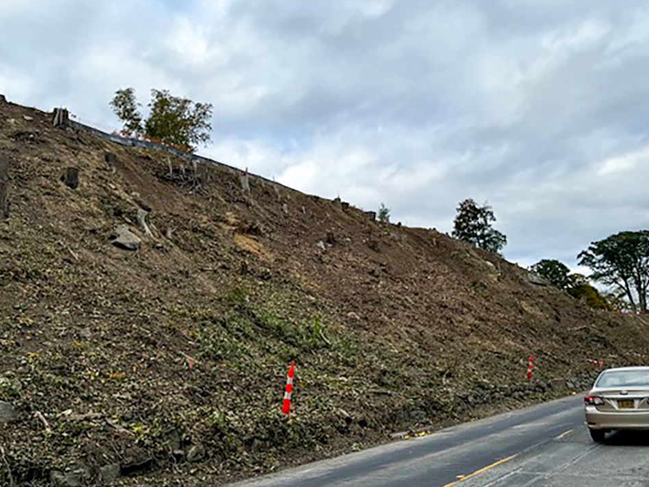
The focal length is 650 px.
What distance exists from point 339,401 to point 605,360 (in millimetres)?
27490

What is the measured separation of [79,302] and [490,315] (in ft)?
74.3

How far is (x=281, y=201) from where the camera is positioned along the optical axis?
31.1 meters

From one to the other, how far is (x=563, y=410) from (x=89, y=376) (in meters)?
13.9

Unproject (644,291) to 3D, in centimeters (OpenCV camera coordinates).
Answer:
(3863, 586, 7780)

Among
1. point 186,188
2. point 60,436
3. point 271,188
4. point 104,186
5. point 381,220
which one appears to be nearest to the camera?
point 60,436

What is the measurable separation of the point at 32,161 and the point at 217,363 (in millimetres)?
10945

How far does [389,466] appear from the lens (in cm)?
1077

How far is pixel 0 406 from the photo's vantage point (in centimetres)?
919

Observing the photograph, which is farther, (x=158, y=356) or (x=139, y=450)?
(x=158, y=356)

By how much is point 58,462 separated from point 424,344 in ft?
54.1

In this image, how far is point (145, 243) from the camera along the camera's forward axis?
19253 millimetres

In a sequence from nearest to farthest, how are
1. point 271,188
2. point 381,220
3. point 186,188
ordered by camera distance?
point 186,188 → point 271,188 → point 381,220

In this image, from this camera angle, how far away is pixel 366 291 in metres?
25.9

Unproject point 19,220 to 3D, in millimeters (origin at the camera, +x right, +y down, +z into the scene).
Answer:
(-7742, -590, 16727)

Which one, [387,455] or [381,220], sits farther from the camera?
[381,220]

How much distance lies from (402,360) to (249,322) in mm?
5517

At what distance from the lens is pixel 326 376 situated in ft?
53.1

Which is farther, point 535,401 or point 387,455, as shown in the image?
point 535,401

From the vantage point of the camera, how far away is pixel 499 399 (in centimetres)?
2117

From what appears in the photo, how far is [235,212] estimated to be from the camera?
87.0 ft

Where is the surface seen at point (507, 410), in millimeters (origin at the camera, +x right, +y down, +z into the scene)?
(5625, 5151, 19968)

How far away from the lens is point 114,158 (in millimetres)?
24128
